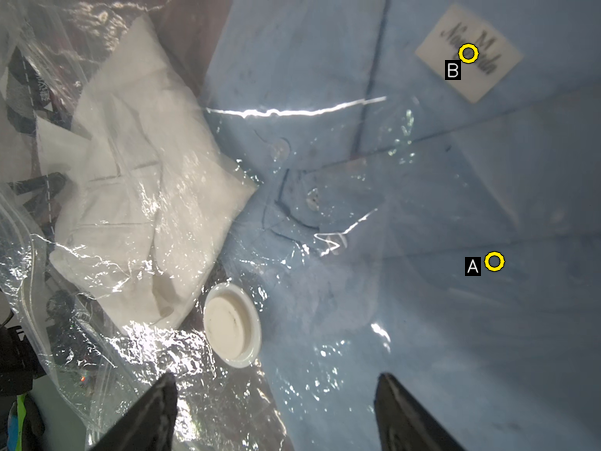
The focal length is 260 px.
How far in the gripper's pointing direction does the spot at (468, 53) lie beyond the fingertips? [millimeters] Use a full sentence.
In the pointing direction, the distance still to close between the jaws and the spot at (468, 53) is 62 millimeters.
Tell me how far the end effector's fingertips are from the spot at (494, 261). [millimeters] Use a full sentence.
Distance from the claw tips to the spot at (494, 261) is estimated at 105 millimeters.
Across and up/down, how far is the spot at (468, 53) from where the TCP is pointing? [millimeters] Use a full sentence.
The gripper is lined up with the spot at (468, 53) once it moves 76 millimeters to the right and 102 millimeters up.
